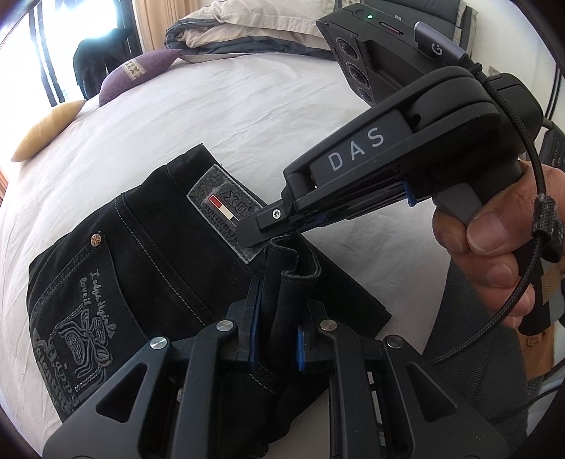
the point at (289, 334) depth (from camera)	8.1 cm.
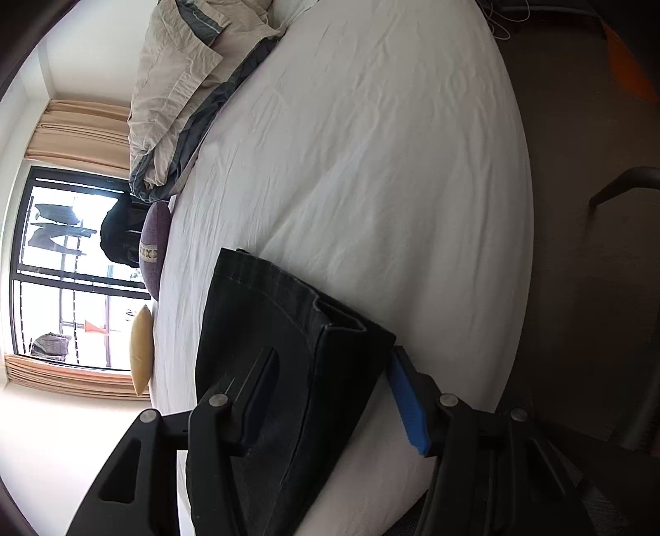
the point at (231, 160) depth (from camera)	35.4 cm.
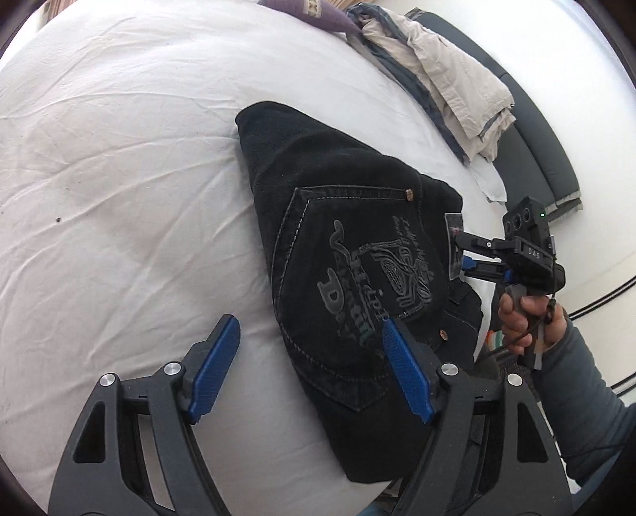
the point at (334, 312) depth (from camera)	11.3 cm.
